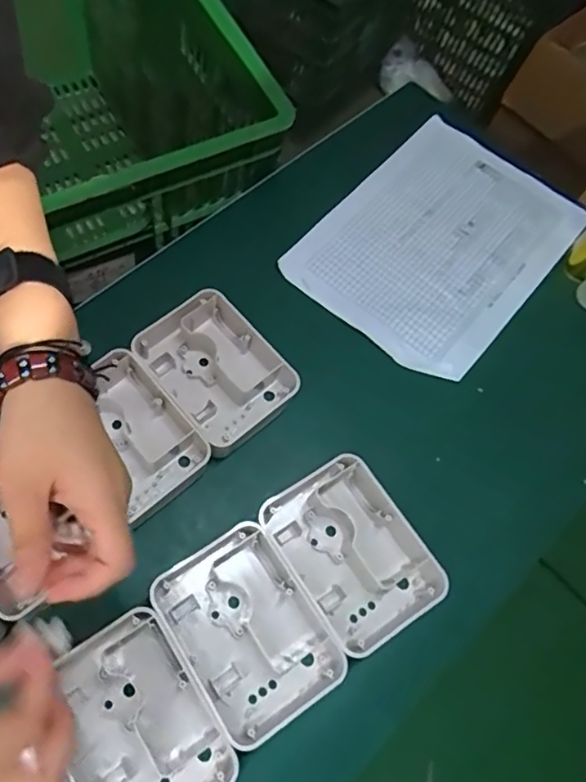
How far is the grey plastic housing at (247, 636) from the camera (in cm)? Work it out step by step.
Edge pixels: (194, 554), (300, 714)
True span ≈ 14.2 cm
Apparent span = √((300 − 194)² + (714 − 554)²) = 192 px
Focal length ≈ 570 px
Distance = focal length × true span / apparent span = 570 × 14.2 / 192 = 42.2 cm
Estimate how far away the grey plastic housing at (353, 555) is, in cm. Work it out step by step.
Edge pixels: (306, 477), (406, 626)
True span ≈ 14.1 cm
Apparent span = √((406 − 306)² + (626 − 477)²) = 179 px
Distance = focal length × true span / apparent span = 570 × 14.1 / 179 = 44.9 cm
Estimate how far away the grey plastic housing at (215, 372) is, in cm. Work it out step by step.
Edge pixels: (174, 308), (266, 424)
True span ≈ 13.1 cm
Apparent span = √((266 − 174)² + (424 − 308)²) = 148 px
Distance = focal length × true span / apparent span = 570 × 13.1 / 148 = 50.5 cm
